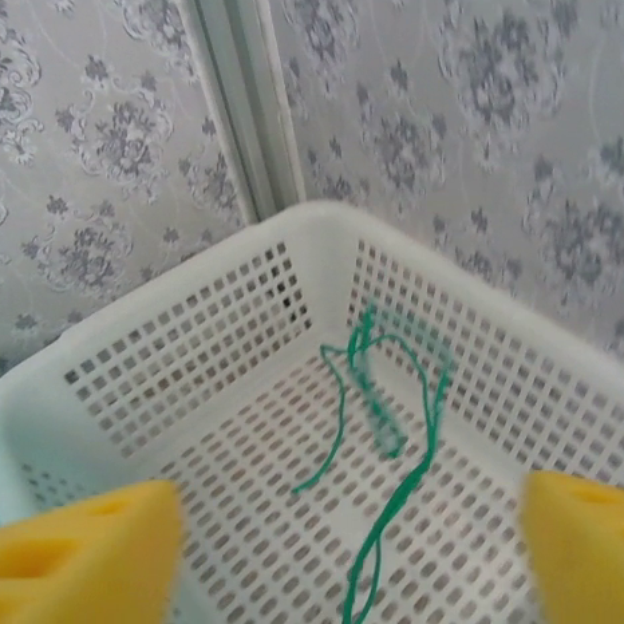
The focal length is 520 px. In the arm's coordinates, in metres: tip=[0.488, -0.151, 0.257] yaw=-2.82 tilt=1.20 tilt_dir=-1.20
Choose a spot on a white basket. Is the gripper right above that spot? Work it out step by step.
White basket: at (197, 383)
Spot straight below the gripper: below the picture
Gap right in the picture ≈ -0.130 m
Gap up in the picture ≈ 0.175 m
Picture right, in the arm's axes = (cos(yaw), sin(yaw)) = (cos(-2.82), sin(-2.82)) = (-0.949, -0.316)
Picture up, in the arm's axes = (-sin(yaw), cos(yaw)) = (0.316, -0.949)
Move = gap right × picture right + gap up × picture up = -0.130 × (-0.949, -0.316) + 0.175 × (0.316, -0.949) = (0.179, -0.125) m
New position = tip + move = (0.488, -0.151) + (0.179, -0.125) = (0.667, -0.276) m
Distance to move = √(0.179² + (-0.125)²) = 0.218 m
Lined up (within 0.02 m)? 0.218 ≥ 0.02, so no
